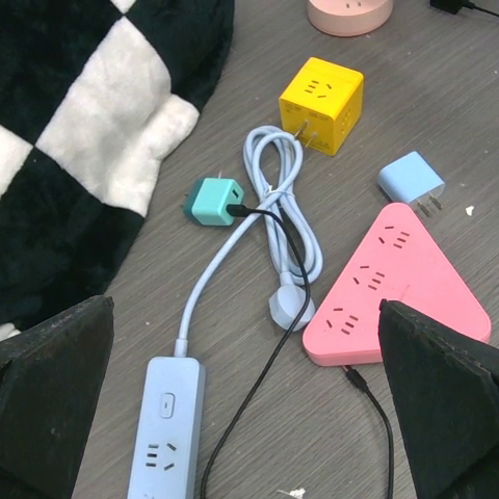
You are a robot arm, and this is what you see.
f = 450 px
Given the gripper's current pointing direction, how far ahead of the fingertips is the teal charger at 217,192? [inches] 8.9 inches
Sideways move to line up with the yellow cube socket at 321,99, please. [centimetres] Right: 6.6 centimetres
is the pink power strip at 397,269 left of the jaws No
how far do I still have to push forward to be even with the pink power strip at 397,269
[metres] 0.134 metres
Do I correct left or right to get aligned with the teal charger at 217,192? Left
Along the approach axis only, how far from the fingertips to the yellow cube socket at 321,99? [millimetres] 286 millimetres
